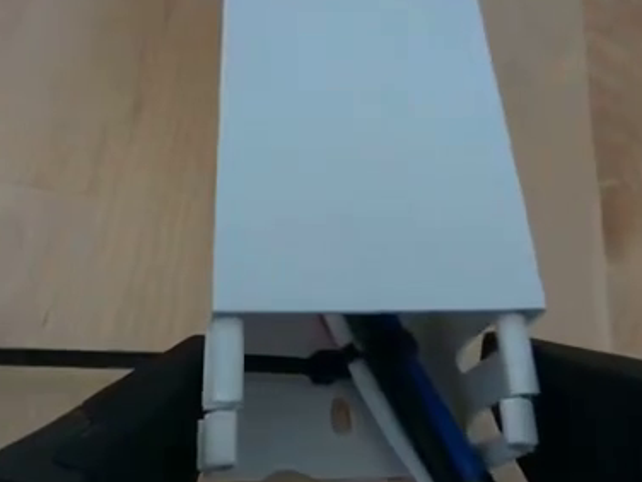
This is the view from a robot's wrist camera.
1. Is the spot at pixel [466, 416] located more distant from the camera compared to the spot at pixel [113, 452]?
yes
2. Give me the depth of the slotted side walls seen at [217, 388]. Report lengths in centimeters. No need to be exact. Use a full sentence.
The z-distance from the camera to the slotted side walls seen at [217, 388] is 8 cm.
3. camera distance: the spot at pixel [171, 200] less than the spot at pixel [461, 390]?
no
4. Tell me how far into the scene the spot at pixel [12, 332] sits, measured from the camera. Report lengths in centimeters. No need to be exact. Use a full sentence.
The depth at the spot at pixel [12, 332] is 12 cm.
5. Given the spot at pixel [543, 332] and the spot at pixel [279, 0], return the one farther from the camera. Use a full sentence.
When the spot at pixel [543, 332] and the spot at pixel [279, 0] are compared by camera distance, the farther is the spot at pixel [543, 332].
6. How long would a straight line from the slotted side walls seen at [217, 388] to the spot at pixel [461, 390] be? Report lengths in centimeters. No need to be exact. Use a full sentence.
The vector from the slotted side walls seen at [217, 388] to the spot at pixel [461, 390] has a length of 4 cm.
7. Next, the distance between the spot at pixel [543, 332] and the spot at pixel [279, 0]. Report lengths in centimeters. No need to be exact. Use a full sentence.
The spot at pixel [543, 332] and the spot at pixel [279, 0] are 10 cm apart.
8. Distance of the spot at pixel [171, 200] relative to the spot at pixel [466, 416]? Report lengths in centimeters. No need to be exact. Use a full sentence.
distance from the spot at pixel [466, 416] to the spot at pixel [171, 200] is roughly 9 cm
